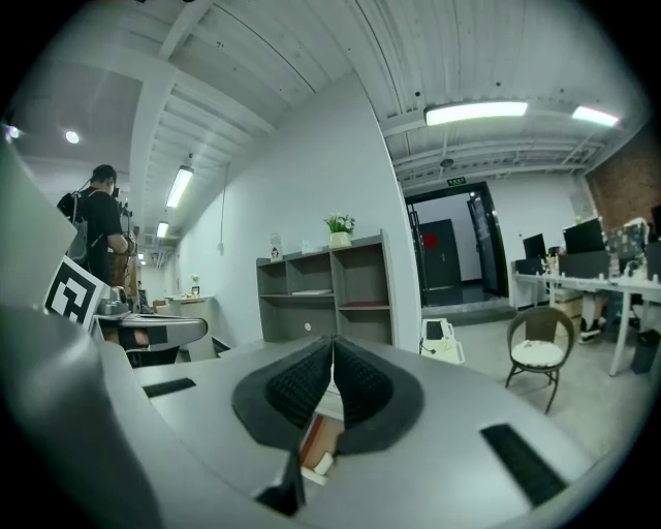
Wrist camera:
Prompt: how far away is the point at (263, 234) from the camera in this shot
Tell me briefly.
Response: 1.170 m or so.

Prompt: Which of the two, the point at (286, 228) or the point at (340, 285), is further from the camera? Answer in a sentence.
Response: The point at (286, 228) is the farther one.

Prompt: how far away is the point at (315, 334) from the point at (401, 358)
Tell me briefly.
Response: Roughly 0.912 m.

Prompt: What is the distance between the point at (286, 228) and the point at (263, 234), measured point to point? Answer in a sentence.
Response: It's about 0.267 m.

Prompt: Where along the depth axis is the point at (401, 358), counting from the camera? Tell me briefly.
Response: About 0.072 m.

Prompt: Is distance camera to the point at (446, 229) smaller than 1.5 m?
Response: no

